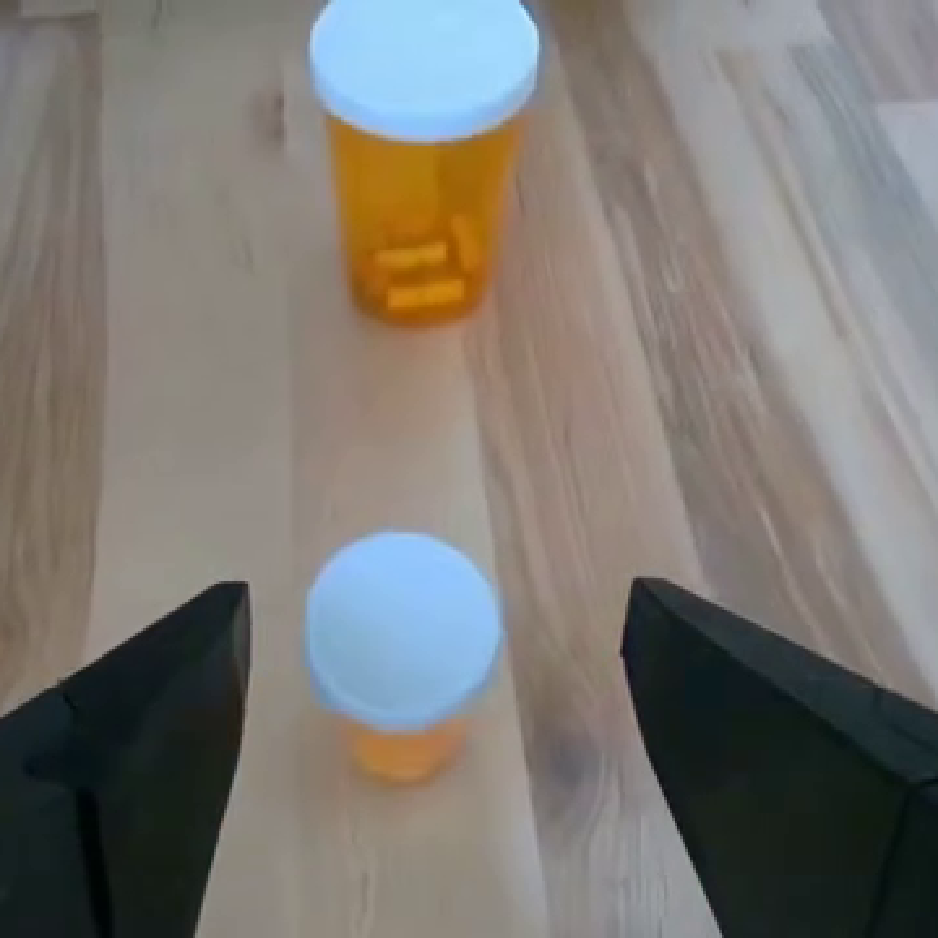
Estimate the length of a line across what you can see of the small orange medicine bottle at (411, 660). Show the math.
Physical span ≈ 2.5 cm
Edges: (309, 616), (481, 691)
Span in pixels = √((481 − 309)² + (691 − 616)²) = 188 px
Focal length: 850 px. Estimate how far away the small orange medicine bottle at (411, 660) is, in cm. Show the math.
Depth = focal length × physical span / span in pixels = 850 × 2.5 / 188 = 11.3 cm
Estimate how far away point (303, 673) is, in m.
0.172
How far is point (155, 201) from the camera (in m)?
0.241
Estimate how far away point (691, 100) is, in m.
0.253
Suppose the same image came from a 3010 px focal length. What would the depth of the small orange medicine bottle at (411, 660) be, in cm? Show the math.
Depth = focal length × physical span / span in pixels = 3010 × 2.5 / 188 = 40.0 cm
